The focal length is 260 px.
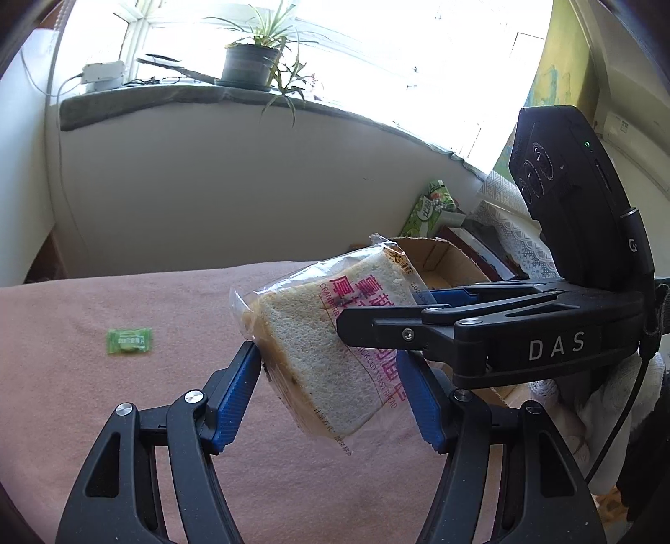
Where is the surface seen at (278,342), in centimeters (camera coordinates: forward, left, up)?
(10.4, 2.2, -2.7)

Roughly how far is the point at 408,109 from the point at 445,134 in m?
0.461

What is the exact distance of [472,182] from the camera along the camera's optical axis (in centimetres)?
95.4

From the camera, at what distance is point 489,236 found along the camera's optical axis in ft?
3.343

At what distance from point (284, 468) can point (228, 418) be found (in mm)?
125

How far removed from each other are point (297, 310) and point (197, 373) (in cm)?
13.7

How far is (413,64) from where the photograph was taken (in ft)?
3.769

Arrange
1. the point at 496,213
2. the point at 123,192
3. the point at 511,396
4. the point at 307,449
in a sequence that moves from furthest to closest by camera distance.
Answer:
the point at 496,213 → the point at 123,192 → the point at 511,396 → the point at 307,449

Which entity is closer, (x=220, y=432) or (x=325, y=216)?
(x=220, y=432)

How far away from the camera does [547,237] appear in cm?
10.9

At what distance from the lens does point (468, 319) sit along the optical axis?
6.7 cm

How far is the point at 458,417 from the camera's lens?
0.065 meters

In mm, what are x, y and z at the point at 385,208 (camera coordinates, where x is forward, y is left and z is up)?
(869, -193, 247)

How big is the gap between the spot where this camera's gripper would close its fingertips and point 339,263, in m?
0.045

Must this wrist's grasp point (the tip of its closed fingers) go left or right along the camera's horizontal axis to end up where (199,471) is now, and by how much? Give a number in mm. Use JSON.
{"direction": "left", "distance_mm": 31}

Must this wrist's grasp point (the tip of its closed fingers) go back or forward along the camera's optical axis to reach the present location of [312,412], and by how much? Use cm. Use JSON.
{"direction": "back", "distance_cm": 3.0}

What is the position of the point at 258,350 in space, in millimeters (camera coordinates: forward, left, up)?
(108, 32, -32)

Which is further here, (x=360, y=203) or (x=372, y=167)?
(x=360, y=203)

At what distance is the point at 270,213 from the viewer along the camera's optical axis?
690 mm

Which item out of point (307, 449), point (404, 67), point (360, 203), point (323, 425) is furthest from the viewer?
point (404, 67)

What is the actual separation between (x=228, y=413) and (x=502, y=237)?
1.303 m

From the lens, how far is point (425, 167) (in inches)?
31.76

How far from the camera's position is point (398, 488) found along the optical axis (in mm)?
152

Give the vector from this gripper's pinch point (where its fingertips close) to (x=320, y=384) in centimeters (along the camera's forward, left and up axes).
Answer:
(-2.6, 0.4, -1.1)

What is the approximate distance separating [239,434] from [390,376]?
12.7 cm

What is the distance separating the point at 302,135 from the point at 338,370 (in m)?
0.613

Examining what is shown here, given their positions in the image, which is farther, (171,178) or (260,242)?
(260,242)
